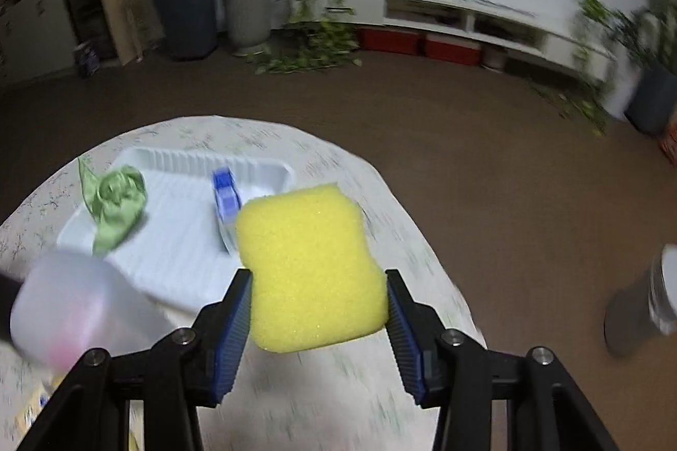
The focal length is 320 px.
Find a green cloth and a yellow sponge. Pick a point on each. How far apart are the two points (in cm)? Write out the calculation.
Green cloth: pixel (118, 201), depth ≈ 31.4 cm
Yellow sponge: pixel (311, 267), depth ≈ 11.6 cm
Gap across the image ≈ 22.8 cm
Depth gap = 31.4 − 11.6 = 19.8 cm
Distance = √(gap across the image² + depth gap²) = √(22.8² + 19.8²) = 30.2 cm
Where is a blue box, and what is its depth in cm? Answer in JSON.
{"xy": [227, 195], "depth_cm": 30.8}
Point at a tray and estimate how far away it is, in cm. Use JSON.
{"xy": [182, 247], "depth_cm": 33.3}
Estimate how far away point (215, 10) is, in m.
1.764
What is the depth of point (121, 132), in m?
1.367
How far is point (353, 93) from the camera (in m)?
1.437
